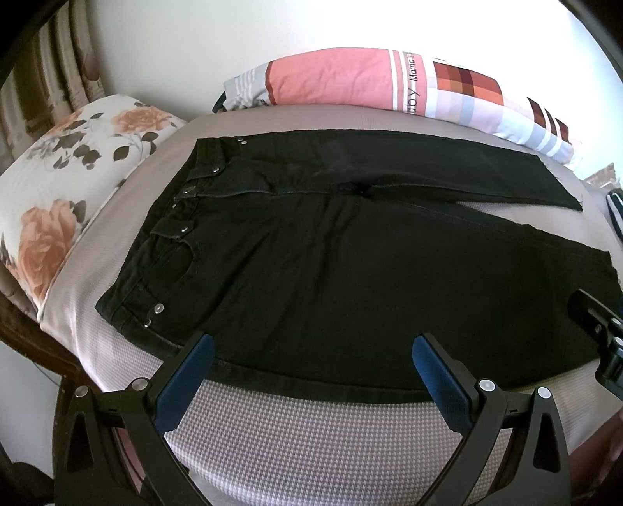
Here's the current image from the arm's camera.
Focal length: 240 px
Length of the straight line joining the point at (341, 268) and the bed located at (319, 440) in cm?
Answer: 13.5
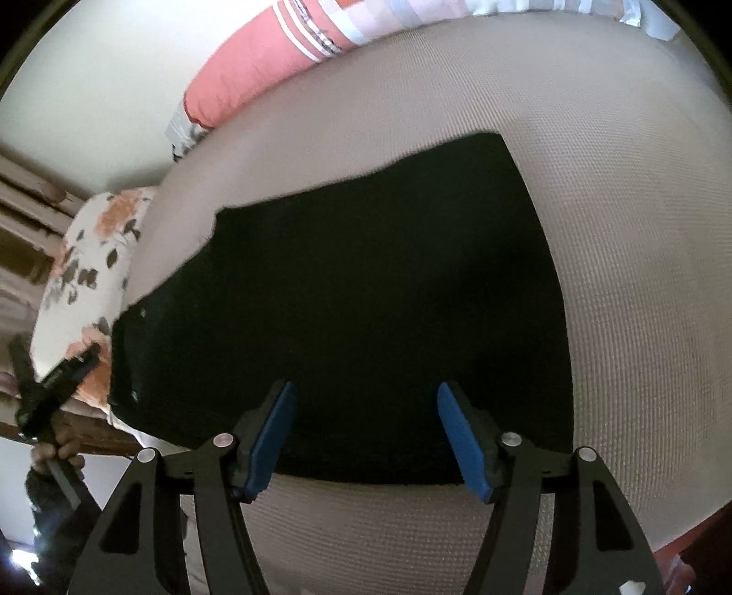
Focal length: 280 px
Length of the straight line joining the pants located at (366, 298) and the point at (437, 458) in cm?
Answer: 9.5
